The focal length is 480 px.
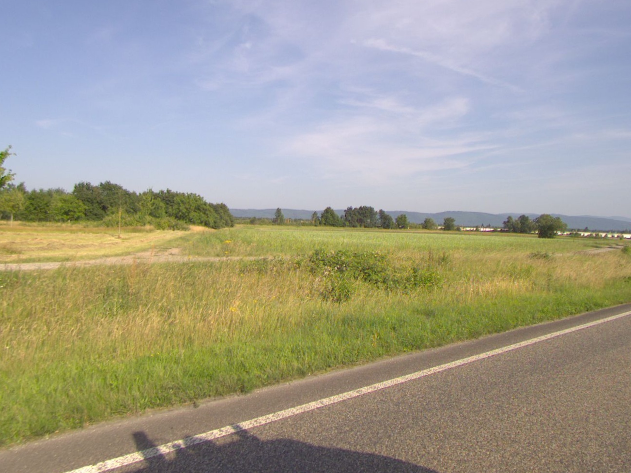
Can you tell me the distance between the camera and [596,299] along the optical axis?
12.4m

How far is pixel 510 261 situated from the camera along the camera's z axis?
23.6m

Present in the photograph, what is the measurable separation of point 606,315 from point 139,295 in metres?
9.45

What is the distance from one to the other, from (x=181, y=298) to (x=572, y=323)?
24.4 feet

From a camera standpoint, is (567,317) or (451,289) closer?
(567,317)

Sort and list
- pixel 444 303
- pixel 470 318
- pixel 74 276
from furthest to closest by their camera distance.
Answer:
pixel 444 303
pixel 74 276
pixel 470 318

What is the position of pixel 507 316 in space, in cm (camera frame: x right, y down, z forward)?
(342, 139, 918)

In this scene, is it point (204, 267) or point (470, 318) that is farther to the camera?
point (204, 267)

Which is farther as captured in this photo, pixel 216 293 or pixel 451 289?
pixel 451 289

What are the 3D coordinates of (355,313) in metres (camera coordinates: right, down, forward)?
(0.72, 1.39, 9.15)

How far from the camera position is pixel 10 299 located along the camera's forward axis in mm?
7938

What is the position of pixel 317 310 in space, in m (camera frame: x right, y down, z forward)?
(0.02, 1.38, 9.40)

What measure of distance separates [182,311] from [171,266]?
145 inches

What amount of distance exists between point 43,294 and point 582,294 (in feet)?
44.5

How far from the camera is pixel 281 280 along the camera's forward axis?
12.5 metres

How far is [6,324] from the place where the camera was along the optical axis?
7078 millimetres

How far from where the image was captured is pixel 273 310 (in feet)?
29.6

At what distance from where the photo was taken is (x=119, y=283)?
9773 mm

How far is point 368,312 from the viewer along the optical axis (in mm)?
9178

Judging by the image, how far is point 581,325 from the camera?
30.4 ft

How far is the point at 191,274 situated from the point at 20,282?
4203 mm

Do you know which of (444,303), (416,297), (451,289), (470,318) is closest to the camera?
(470,318)

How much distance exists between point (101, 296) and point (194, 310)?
1917 mm
